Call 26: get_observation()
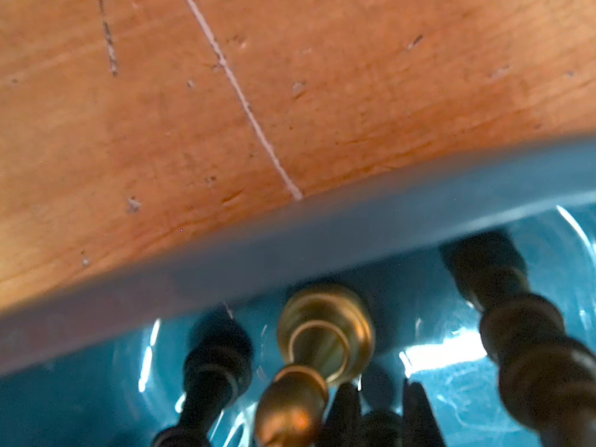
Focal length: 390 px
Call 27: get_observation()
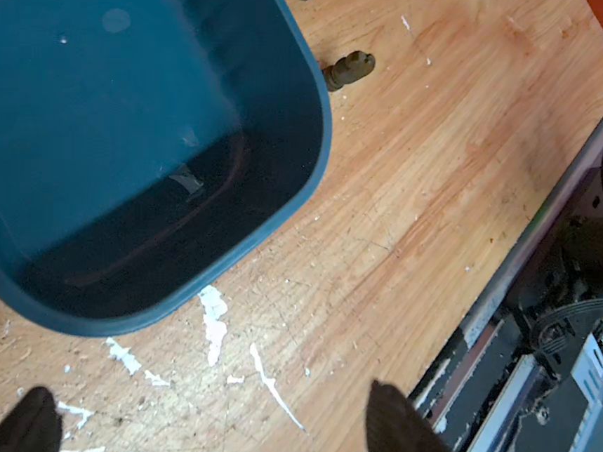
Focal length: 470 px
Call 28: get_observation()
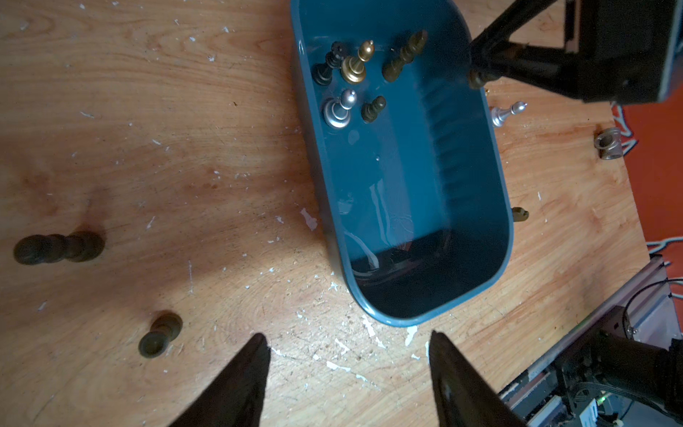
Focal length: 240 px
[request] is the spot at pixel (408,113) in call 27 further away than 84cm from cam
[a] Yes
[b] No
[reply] [b]
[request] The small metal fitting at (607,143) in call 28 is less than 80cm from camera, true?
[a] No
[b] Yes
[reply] [b]
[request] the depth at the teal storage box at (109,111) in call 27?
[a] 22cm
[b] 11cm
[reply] [a]
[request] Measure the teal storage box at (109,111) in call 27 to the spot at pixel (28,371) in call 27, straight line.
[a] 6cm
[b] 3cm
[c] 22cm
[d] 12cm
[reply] [d]
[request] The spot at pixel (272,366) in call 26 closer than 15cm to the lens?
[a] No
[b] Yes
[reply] [b]
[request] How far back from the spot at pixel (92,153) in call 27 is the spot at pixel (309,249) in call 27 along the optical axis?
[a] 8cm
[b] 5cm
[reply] [a]
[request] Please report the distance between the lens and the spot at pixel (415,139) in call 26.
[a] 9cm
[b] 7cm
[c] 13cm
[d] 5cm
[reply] [a]
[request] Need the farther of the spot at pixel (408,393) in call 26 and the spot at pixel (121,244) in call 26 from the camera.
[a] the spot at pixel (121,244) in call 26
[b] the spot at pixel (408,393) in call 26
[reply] [a]
